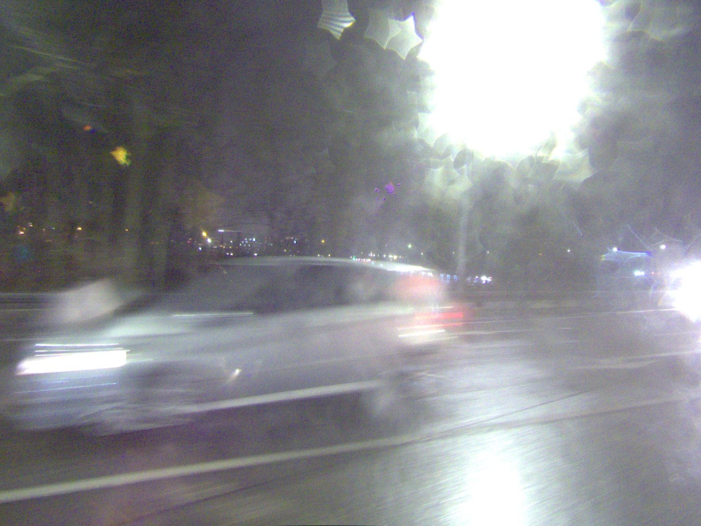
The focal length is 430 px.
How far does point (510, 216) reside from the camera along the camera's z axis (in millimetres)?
23672

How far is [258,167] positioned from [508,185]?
15053 mm

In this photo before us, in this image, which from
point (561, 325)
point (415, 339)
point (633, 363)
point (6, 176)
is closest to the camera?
point (415, 339)

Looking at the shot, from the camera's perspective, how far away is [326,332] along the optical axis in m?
4.40

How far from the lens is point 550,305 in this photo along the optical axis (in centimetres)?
1592

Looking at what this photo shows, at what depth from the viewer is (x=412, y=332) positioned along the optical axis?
4.87 meters

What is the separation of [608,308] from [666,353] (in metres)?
9.56

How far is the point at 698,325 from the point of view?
12.6 m

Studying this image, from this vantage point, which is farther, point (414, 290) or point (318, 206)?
point (318, 206)

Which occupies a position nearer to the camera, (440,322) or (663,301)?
(440,322)

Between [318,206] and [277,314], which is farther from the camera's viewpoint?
[318,206]

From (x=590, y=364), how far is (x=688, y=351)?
3.21 metres

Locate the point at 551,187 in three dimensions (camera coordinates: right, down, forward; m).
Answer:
(9.00, -3.26, 19.91)

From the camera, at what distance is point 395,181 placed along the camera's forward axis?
68.9 feet

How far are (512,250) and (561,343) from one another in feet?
49.7

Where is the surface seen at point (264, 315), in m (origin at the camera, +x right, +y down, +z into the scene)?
(-0.82, 0.48, 4.08)

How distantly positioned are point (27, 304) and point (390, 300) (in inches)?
318

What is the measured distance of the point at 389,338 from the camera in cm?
472

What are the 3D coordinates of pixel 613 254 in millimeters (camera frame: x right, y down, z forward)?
(11040, -316, 18732)

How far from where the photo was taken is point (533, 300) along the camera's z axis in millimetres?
15876

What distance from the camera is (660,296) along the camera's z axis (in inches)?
792

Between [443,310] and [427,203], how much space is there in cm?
1412

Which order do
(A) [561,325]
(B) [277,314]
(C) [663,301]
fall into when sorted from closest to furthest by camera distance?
(B) [277,314]
(A) [561,325]
(C) [663,301]
